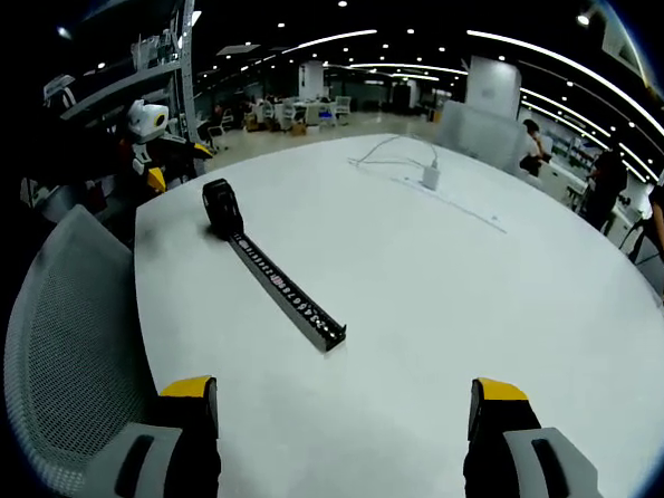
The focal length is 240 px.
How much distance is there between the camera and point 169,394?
71mm

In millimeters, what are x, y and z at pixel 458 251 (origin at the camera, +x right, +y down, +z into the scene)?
(187, 2, 316)

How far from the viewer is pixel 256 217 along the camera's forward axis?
381mm

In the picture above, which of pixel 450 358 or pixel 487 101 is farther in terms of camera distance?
pixel 487 101

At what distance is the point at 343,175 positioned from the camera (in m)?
0.52

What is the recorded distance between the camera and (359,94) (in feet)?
16.23

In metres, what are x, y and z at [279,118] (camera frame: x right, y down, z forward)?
(-1.016, -2.472, 3.929)

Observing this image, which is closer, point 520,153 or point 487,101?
point 520,153

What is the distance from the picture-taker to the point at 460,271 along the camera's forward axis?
28.3cm

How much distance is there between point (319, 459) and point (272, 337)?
0.398ft

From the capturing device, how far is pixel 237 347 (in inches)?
7.87

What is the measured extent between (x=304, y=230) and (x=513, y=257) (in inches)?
13.73

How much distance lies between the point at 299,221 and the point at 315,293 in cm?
14.8

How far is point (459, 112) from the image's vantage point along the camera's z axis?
0.92 m

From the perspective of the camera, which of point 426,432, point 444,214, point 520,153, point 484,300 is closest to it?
point 426,432

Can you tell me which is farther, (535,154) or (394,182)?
(535,154)

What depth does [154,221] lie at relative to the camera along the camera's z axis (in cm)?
41.1

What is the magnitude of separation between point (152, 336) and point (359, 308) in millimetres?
242

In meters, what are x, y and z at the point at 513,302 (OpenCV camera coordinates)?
(0.239, 0.067, 0.238)

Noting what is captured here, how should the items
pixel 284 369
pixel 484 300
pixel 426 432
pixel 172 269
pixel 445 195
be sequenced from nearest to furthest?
pixel 426 432
pixel 284 369
pixel 484 300
pixel 172 269
pixel 445 195

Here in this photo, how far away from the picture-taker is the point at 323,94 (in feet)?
16.11

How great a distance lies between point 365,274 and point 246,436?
217 millimetres

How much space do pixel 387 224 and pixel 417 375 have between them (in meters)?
0.24
